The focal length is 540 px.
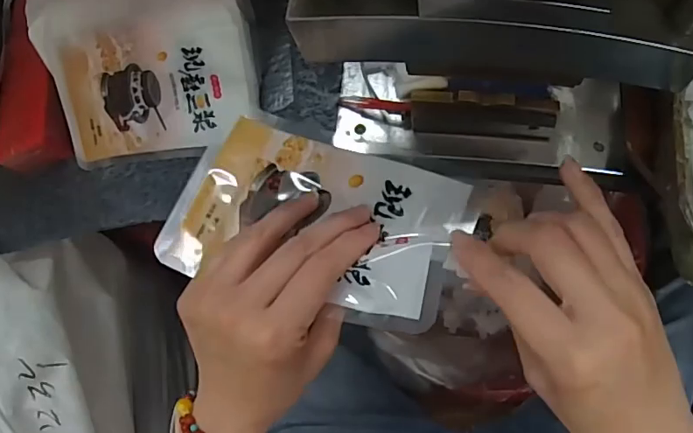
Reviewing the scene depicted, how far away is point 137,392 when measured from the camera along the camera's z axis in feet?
1.911

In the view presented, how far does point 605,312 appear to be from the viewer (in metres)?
0.183

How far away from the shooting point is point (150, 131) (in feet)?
1.371

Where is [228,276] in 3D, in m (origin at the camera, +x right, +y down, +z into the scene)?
(-0.057, 0.028, 0.258)

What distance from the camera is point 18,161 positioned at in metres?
0.401

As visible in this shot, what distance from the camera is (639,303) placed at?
191mm

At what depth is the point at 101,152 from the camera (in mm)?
425

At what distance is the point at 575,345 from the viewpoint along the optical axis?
7.11 inches

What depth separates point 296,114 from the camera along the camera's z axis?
1.361ft

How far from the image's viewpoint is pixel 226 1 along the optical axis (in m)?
0.356

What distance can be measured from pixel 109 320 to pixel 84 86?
0.841 feet

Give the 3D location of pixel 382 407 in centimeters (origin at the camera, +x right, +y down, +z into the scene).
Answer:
(3.3, 18.2, 49.3)

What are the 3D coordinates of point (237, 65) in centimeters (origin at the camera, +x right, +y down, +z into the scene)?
(-8.1, -11.4, 38.6)
